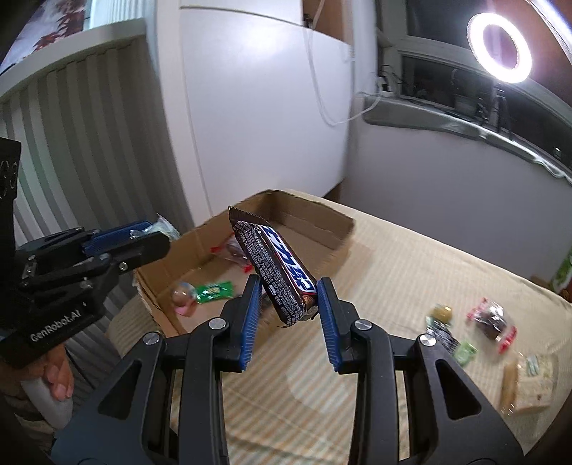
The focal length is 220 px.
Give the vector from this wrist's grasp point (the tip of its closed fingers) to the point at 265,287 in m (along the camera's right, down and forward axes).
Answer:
(-0.012, -0.005, -0.018)

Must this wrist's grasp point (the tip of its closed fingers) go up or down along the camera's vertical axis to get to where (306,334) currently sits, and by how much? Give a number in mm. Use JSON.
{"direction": "down", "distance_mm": 82}

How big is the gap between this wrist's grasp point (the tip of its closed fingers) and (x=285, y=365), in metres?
0.12

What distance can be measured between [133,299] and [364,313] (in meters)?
0.32

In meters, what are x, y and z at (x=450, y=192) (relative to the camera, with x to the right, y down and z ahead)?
(0.561, -0.117, 0.598)

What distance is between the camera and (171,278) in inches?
10.65

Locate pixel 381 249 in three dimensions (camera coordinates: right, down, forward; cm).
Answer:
(14.9, 3.5, 32.2)

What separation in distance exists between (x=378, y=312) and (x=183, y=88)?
379 mm

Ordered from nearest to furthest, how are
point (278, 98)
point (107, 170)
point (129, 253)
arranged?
point (129, 253) < point (107, 170) < point (278, 98)

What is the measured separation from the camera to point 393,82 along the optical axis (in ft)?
3.29

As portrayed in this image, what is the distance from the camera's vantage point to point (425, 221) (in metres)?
0.71

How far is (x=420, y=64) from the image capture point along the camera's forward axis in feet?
2.92

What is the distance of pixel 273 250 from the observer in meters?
0.11

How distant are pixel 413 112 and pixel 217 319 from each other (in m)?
0.76

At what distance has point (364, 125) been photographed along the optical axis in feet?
2.23

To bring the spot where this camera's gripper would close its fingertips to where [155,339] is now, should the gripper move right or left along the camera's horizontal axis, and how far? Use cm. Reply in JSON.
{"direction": "left", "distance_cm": 4.9}

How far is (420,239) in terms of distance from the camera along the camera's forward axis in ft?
1.09

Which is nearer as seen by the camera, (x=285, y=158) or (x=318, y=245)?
(x=318, y=245)

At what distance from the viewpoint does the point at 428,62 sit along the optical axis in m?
0.85

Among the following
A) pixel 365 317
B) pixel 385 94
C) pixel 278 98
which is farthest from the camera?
pixel 385 94

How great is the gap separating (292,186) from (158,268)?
1.255ft

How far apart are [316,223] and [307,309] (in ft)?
0.78

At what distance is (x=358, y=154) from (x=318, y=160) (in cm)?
23.4

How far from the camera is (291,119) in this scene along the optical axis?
452mm

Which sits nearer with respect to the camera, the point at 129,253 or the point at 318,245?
the point at 129,253

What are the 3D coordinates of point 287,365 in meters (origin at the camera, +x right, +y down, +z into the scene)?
(0.001, 0.140, 0.192)

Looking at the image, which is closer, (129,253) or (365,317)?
(129,253)
